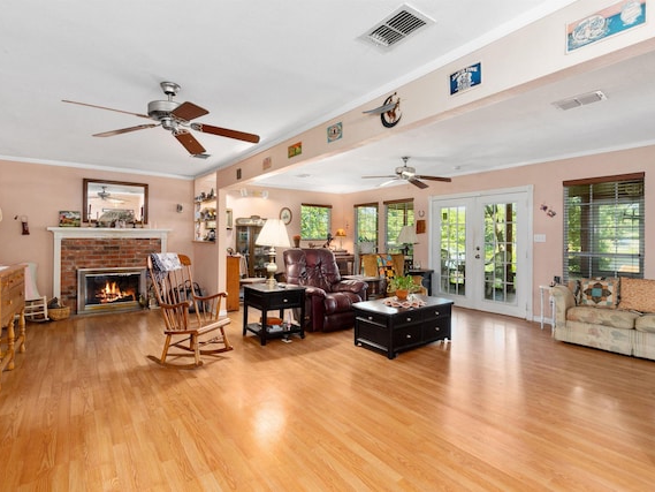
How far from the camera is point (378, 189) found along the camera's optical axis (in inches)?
324

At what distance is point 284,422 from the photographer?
101 inches

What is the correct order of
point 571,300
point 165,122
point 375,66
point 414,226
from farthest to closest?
1. point 414,226
2. point 571,300
3. point 165,122
4. point 375,66

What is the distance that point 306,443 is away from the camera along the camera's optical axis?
2.31 meters

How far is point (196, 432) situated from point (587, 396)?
2939mm

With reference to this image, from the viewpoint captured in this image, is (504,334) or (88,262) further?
(88,262)

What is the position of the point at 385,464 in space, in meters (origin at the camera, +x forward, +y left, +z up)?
(2.08, -0.32, -1.21)

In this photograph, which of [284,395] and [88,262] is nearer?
[284,395]

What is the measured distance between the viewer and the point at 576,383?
10.5 ft

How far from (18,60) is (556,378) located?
488 cm

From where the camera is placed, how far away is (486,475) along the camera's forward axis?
1976 millimetres

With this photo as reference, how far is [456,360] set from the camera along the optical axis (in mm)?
3821

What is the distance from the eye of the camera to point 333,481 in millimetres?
1951

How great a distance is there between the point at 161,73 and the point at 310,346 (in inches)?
119

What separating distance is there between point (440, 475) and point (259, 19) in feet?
8.76

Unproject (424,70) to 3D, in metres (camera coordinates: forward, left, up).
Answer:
(2.58, -0.67, 1.21)

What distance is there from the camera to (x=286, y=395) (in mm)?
2997

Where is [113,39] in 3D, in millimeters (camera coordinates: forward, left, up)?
(2358, 1302, 1257)

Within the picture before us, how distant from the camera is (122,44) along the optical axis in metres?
2.41

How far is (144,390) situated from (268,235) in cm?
206

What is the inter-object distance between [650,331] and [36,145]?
7.52 m

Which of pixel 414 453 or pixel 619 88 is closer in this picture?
pixel 414 453

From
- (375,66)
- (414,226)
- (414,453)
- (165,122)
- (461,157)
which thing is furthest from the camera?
(414,226)
